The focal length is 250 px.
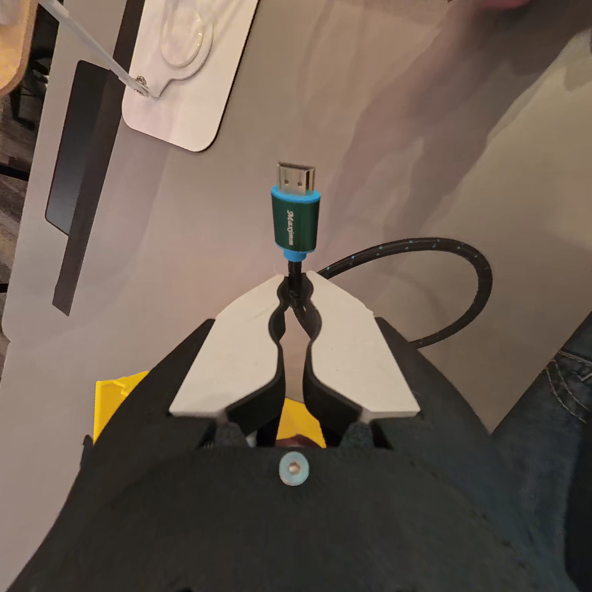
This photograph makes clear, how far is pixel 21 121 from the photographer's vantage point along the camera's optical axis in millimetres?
1452

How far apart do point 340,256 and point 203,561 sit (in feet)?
0.813

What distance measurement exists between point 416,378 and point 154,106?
436 mm

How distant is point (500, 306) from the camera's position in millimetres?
219

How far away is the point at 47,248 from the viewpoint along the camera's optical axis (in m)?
0.435

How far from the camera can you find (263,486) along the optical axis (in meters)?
0.047

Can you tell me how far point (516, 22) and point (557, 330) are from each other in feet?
0.833

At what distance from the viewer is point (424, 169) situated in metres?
0.231

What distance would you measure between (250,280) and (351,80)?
23.2 cm

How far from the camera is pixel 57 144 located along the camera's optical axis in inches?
15.93

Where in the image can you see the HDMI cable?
(448, 246)

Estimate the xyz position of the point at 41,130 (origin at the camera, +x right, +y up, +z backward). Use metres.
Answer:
(-0.427, 0.278, -0.417)

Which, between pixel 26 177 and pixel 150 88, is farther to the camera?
pixel 26 177

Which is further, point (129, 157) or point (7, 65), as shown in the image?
point (129, 157)

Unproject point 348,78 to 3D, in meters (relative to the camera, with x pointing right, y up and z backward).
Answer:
(0.053, 0.217, -0.248)

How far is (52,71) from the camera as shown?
1.302ft

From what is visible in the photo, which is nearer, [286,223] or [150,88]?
[286,223]

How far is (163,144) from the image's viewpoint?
0.332m
